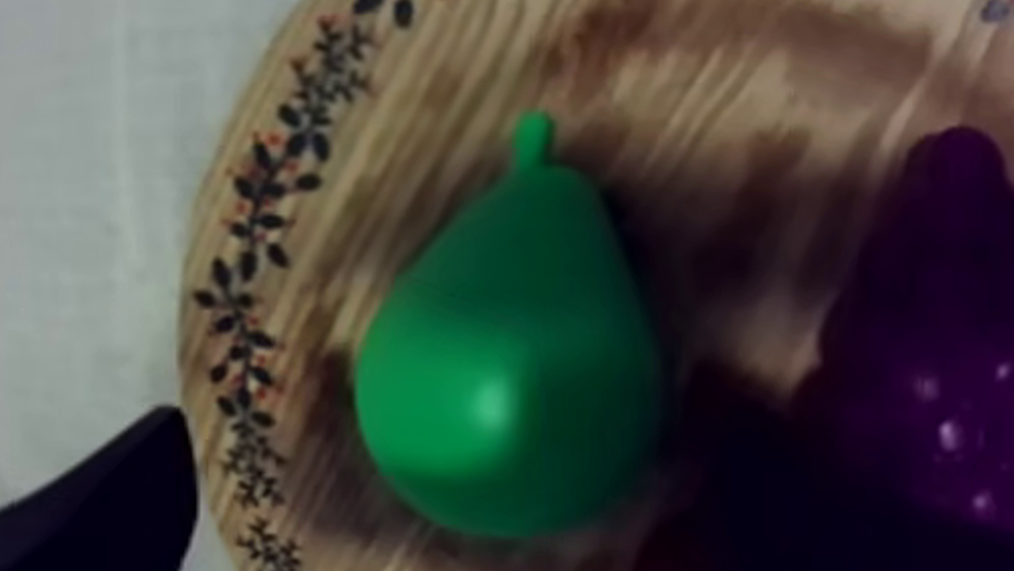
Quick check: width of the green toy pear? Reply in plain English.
From the image, the width of the green toy pear is estimated at 6.6cm.
